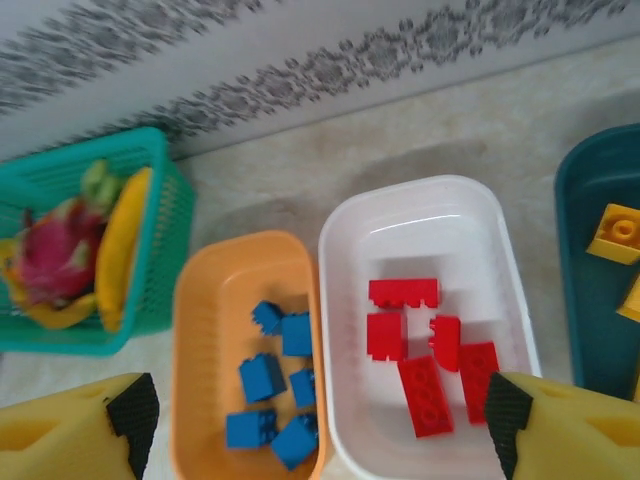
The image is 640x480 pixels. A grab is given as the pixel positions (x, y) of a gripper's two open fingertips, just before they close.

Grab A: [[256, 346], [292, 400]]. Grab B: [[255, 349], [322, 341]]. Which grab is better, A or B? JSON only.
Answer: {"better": "A", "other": "blocked"}

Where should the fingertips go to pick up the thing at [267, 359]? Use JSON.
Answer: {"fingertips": [[236, 384], [302, 381]]}

